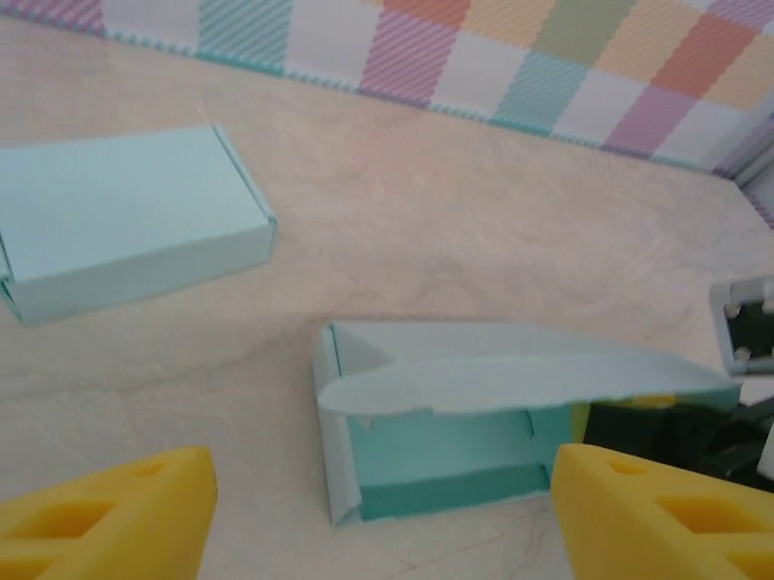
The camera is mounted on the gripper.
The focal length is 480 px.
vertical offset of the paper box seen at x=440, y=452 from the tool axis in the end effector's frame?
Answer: The gripper should go 0.148 meters down.
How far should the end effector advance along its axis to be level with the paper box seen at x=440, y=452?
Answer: 0.154 meters in the pointing direction.
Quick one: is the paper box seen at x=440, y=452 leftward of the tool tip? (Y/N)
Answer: N
